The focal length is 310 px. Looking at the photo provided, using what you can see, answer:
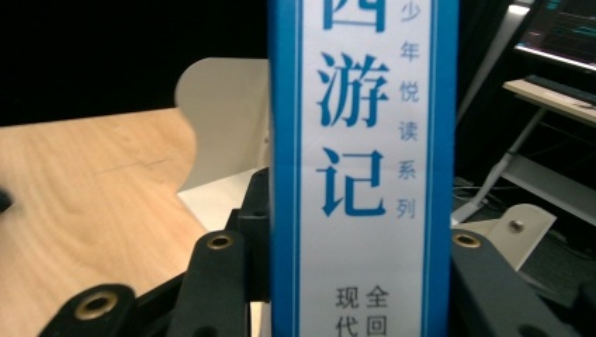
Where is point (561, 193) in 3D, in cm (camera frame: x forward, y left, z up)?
(142.1, -123.7, -11.6)

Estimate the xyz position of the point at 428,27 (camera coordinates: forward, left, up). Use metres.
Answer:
(0.055, -0.024, 0.026)

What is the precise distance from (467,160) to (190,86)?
1747 mm

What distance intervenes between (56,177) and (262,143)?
26.3cm

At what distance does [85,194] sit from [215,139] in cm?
16.6

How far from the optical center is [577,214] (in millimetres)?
1380

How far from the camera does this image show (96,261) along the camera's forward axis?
29.3 centimetres

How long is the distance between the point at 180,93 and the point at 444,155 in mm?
319

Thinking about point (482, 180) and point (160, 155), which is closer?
point (160, 155)

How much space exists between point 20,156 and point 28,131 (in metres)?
0.063

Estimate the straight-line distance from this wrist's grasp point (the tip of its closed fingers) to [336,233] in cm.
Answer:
5.5

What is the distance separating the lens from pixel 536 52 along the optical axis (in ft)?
4.416

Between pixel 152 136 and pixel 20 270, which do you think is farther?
pixel 152 136

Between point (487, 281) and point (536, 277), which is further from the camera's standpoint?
point (536, 277)

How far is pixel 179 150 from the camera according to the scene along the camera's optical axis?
18.66 inches

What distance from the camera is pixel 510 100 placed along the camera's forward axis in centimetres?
147.9

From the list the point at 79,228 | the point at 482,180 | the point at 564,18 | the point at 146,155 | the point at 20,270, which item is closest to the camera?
the point at 20,270

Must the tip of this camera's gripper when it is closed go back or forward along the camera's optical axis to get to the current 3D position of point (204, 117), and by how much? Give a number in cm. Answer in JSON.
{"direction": "forward", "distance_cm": 25.2}

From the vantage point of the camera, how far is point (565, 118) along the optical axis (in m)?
1.399

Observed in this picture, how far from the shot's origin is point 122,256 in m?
0.305

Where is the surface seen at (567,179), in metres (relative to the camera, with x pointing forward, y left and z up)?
(1.415, -1.258, -0.050)

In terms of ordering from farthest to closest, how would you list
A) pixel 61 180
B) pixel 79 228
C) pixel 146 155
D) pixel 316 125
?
pixel 146 155, pixel 61 180, pixel 79 228, pixel 316 125

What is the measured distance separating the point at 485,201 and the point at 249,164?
1.711 meters

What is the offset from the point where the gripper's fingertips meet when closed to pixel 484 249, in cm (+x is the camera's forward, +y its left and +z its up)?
(-4.0, -3.6, -1.3)

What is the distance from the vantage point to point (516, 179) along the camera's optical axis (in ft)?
5.018

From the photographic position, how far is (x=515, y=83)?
4.235ft

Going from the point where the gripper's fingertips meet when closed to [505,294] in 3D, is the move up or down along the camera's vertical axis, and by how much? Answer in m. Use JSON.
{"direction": "down", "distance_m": 0.018}
